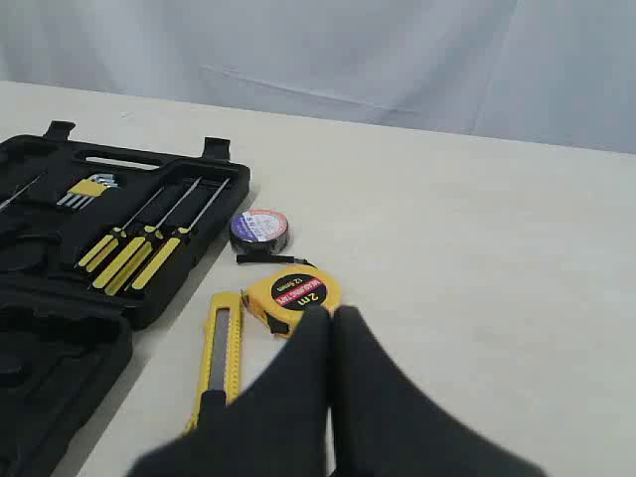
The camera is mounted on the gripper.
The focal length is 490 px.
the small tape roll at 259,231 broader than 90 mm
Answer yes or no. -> No.
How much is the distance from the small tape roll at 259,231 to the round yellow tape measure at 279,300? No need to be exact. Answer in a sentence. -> I'd say 92 mm.
